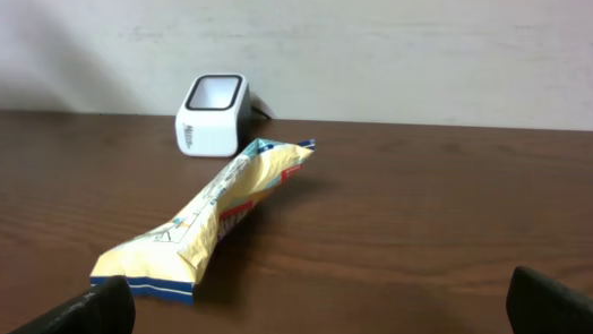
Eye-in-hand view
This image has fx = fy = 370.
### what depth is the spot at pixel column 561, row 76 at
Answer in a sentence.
In camera coordinates, the spot at pixel column 561, row 76 has a depth of 49.7 centimeters.

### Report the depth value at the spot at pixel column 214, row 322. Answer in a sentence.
By my estimate, the spot at pixel column 214, row 322 is 28.6 centimeters from the camera.

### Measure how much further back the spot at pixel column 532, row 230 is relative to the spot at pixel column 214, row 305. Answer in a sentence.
From the viewpoint, the spot at pixel column 532, row 230 is farther than the spot at pixel column 214, row 305 by approximately 4.6 centimeters.

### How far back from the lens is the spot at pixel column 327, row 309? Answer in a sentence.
By my estimate, the spot at pixel column 327, row 309 is 28.7 centimeters from the camera.

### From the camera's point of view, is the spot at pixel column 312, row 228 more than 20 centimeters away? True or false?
true

